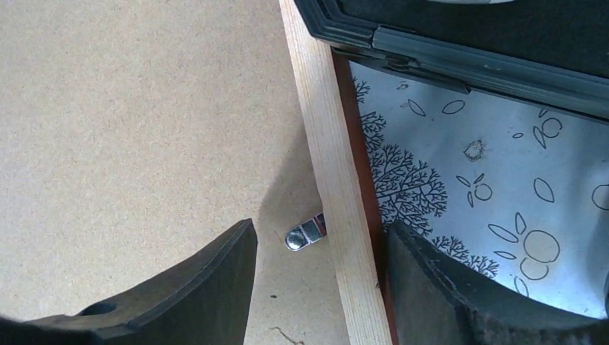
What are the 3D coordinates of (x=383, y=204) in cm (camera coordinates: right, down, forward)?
(2.8, 1.1, 15.2)

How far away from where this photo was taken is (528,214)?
0.134 meters

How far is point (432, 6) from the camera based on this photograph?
0.312 feet

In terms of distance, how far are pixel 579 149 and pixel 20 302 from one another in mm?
264

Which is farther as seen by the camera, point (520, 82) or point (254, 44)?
point (254, 44)

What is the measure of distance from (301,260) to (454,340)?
9.7cm

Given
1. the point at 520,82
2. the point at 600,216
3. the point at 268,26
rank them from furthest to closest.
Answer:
the point at 268,26, the point at 600,216, the point at 520,82

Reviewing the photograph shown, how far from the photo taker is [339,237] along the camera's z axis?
0.447 feet

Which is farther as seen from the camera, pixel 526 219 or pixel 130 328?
pixel 526 219

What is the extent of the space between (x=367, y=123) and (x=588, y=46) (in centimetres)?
7.8

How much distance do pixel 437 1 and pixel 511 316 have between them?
60mm

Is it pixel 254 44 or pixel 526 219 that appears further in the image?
pixel 254 44

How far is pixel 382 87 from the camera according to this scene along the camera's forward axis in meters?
0.150

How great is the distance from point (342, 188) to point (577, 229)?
74 mm

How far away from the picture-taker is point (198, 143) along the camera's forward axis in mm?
178

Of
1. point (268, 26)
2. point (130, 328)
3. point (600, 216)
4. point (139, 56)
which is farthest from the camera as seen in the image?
point (139, 56)

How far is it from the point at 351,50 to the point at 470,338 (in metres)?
0.078

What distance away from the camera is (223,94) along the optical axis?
172 mm

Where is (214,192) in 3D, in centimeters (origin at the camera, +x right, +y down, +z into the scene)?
(-3.6, 0.8, 17.6)

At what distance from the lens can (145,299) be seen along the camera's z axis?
0.266 ft

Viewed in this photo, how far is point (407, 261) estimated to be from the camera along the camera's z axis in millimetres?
110

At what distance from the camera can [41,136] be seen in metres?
0.215

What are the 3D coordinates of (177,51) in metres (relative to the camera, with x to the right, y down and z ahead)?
(-0.052, -0.049, 0.179)
